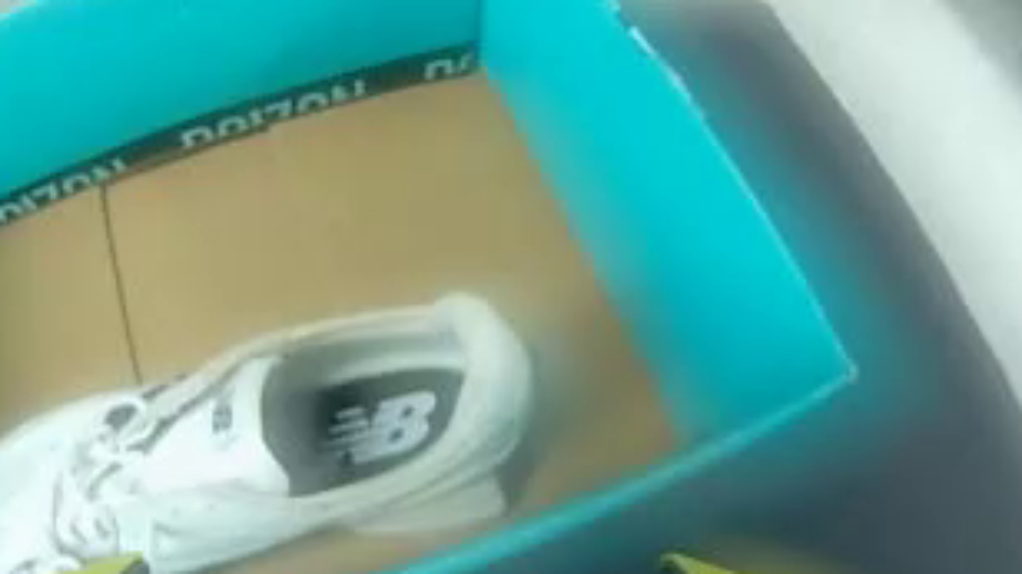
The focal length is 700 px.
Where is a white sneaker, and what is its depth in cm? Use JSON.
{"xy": [373, 423], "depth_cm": 29.4}
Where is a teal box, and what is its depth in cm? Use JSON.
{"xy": [260, 8], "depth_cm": 33.1}
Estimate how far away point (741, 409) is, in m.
0.27
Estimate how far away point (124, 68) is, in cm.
33.1
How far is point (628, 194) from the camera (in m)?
0.31
